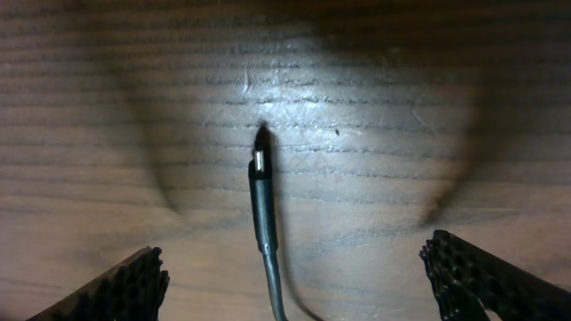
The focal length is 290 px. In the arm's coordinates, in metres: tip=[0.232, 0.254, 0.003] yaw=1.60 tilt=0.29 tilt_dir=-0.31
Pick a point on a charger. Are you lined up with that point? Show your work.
Charger: pixel (263, 214)
Going straight down, the gripper lands at: (286, 226)
Error right in the image ≈ -0.006 m
Error up in the image ≈ 0.022 m
Image right, in the arm's axes = (cos(yaw), sin(yaw)) = (cos(1.60), sin(1.60)) = (-0.029, 1.000)
Image up, in the arm's axes = (-sin(yaw), cos(yaw)) = (-1.000, -0.029)
Move = error right × image right + error up × image up = -0.006 × (-0.029, 1.000) + 0.022 × (-1.000, -0.029) = (-0.022, -0.007) m
Goal = tip + move = (0.232, 0.254) + (-0.022, -0.007) = (0.210, 0.247) m
Distance to move = √((-0.022)² + (-0.007)²) = 0.023 m
Lined up (within 0.02 m)? 0.023 ≥ 0.02, so no
